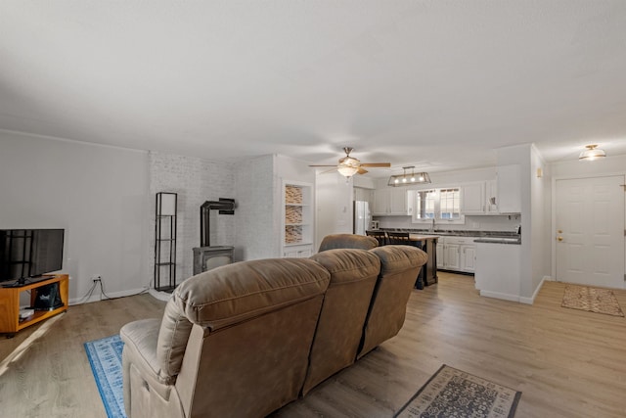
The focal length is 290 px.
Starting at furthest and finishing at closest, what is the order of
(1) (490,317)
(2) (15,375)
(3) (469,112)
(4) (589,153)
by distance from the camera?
1. (4) (589,153)
2. (1) (490,317)
3. (3) (469,112)
4. (2) (15,375)

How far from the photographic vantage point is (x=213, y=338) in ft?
4.14

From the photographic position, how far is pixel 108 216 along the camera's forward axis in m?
4.78

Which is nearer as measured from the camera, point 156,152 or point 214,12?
point 214,12

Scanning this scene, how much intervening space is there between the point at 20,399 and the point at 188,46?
278 centimetres

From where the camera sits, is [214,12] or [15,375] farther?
[15,375]

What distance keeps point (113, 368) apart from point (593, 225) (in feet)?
25.5

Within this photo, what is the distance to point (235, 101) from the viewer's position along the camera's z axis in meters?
2.98

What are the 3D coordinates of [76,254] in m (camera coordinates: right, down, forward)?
(-3.60, 0.69, 4.48)

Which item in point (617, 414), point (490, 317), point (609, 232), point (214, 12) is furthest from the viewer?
point (609, 232)

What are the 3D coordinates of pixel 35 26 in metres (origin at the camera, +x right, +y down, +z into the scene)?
(-1.70, -1.12, 1.80)

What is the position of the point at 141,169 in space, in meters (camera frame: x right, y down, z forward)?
(-3.00, -0.68, 5.14)

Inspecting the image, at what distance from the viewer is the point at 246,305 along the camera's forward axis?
129 centimetres

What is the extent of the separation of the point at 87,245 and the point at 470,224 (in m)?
7.76

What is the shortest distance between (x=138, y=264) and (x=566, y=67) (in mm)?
6057

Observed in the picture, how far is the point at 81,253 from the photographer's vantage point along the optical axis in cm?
451

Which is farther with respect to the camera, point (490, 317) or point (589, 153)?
point (589, 153)

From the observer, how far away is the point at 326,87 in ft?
8.68

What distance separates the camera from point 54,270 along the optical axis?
3973 mm

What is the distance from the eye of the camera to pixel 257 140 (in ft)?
14.6

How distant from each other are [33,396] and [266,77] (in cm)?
299

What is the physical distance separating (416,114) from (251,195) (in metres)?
3.58

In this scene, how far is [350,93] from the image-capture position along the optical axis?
2.77 metres
